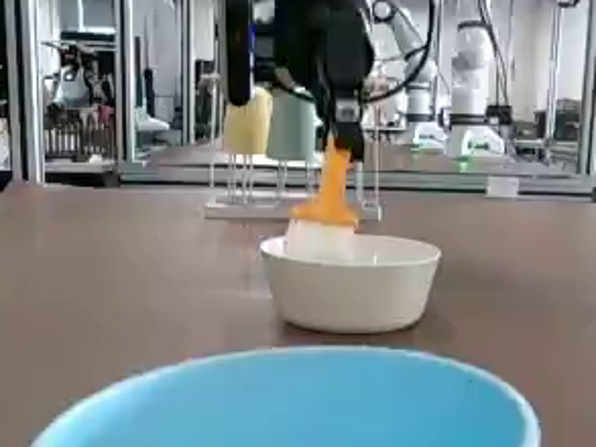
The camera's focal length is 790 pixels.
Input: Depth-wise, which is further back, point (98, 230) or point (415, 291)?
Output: point (98, 230)
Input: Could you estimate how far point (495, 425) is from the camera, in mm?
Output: ~120 millimeters
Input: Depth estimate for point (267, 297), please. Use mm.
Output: ~582 millimeters
